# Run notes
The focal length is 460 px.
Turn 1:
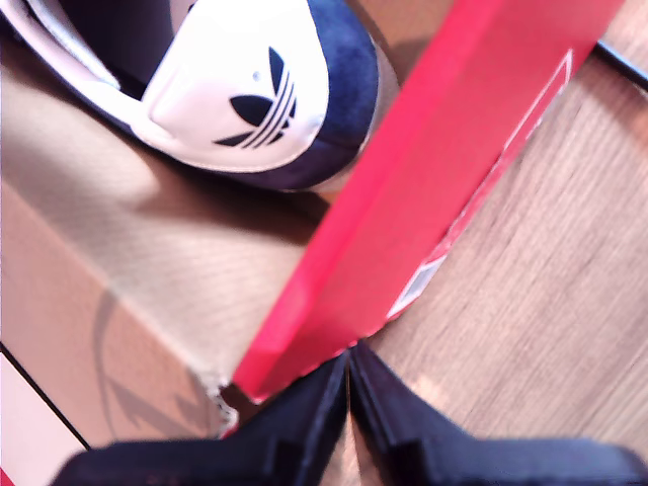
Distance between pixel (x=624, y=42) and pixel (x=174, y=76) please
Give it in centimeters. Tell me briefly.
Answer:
Around 14.7 centimeters.
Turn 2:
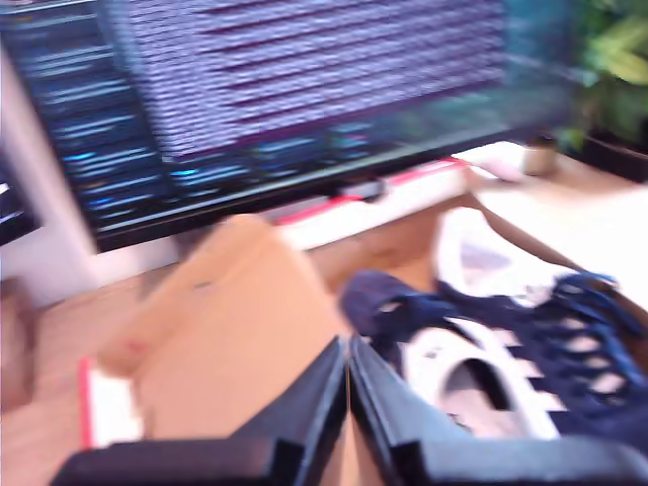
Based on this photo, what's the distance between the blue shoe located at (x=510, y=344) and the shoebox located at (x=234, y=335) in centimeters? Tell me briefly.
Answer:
22.2 centimeters
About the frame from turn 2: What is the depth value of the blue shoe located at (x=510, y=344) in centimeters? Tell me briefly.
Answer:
34.8 centimeters, roughly.
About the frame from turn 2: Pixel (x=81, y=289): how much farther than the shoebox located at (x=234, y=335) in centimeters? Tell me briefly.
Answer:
by 20.2 centimeters
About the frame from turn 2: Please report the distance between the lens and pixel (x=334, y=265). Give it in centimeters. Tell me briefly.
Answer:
That's 48.9 centimeters.
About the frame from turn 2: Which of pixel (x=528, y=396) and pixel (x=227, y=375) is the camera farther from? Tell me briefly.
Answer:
Pixel (x=227, y=375), by depth.
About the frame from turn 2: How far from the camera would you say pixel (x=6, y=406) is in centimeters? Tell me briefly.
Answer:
Maybe 44.3 centimeters.
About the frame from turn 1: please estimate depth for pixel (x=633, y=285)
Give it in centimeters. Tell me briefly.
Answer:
The depth is 15.6 centimeters.
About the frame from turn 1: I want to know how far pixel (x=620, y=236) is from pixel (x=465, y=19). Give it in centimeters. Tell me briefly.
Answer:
12.3 centimeters or so.
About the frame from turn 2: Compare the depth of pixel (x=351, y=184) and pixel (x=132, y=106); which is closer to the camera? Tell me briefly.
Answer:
It's pixel (x=132, y=106).
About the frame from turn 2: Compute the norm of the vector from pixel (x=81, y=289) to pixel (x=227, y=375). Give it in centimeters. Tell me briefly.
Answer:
Around 33.2 centimeters, point to point.
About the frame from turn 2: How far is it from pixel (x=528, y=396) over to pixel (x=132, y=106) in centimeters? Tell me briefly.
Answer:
Approximately 38.9 centimeters.
